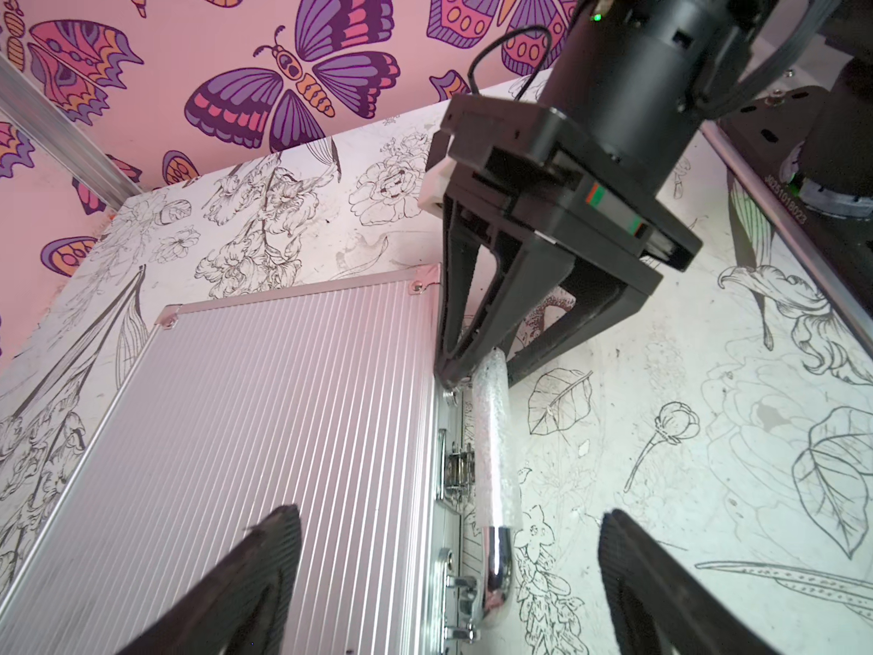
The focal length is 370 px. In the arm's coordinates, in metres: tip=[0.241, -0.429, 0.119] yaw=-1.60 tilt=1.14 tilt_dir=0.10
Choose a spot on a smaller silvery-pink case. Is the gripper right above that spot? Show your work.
Smaller silvery-pink case: pixel (262, 432)
Spot straight below the gripper: (487, 553)
Gap right in the image ~ -0.109 m
Gap up in the image ~ 0.051 m
Image right, in the arm's axes = (cos(yaw), sin(yaw)) = (cos(-1.60), sin(-1.60)) = (-0.029, -1.000)
Image up, in the arm's axes = (-sin(yaw), cos(yaw)) = (1.000, -0.029)
Move = gap right * image right + gap up * image up = -0.109 * (-0.029, -1.000) + 0.051 * (1.000, -0.029) = (0.054, 0.108) m
Goal = tip + move = (0.241, -0.429) + (0.054, 0.108) = (0.295, -0.321) m
Length of the move = sqrt(0.054**2 + 0.108**2) = 0.121 m
Lined up (within 0.02 m)? 0.121 >= 0.02, so no
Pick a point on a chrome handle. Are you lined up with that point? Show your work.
Chrome handle: pixel (494, 443)
Spot straight below the gripper: (487, 553)
Gap right in the image ~ 0.005 m
Gap up in the image ~ 0.037 m
Image right, in the arm's axes = (cos(yaw), sin(yaw)) = (cos(-1.60), sin(-1.60)) = (-0.029, -1.000)
Image up, in the arm's axes = (-sin(yaw), cos(yaw)) = (1.000, -0.029)
Move = gap right * image right + gap up * image up = 0.005 * (-0.029, -1.000) + 0.037 * (1.000, -0.029) = (0.037, -0.006) m
Goal = tip + move = (0.241, -0.429) + (0.037, -0.006) = (0.278, -0.435) m
Length of the move = sqrt(0.037**2 + (-0.006)**2) = 0.037 m
Lined up (within 0.02 m)? 0.037 >= 0.02, so no
